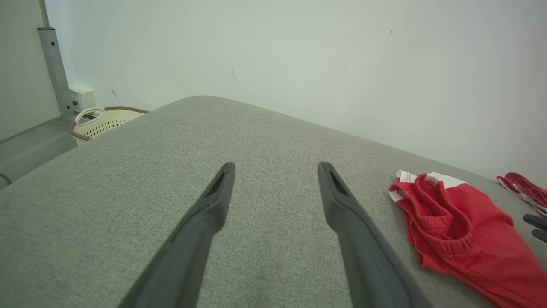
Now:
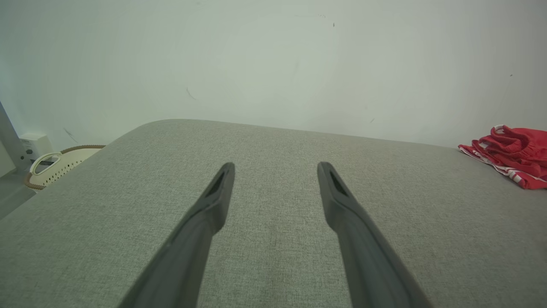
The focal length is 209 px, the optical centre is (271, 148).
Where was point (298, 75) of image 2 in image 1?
[344, 75]
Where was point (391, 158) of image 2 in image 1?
hidden
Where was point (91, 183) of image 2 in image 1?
[145, 140]
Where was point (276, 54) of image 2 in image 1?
[327, 51]
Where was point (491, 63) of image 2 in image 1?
[546, 99]
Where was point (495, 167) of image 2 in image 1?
[533, 205]
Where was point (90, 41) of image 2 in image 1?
[151, 9]
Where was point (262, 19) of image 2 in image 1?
[321, 13]
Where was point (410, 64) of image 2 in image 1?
[463, 85]
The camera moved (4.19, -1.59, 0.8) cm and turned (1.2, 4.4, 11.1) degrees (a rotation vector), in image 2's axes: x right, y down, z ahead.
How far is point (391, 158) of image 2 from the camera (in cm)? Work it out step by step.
In image 1: hidden, so can't triangulate
Estimated depth: about 36.9 cm
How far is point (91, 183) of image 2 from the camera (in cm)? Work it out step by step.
In image 1: (145, 140)
Lens distortion: too large to triangulate
Estimated depth: about 26.5 cm
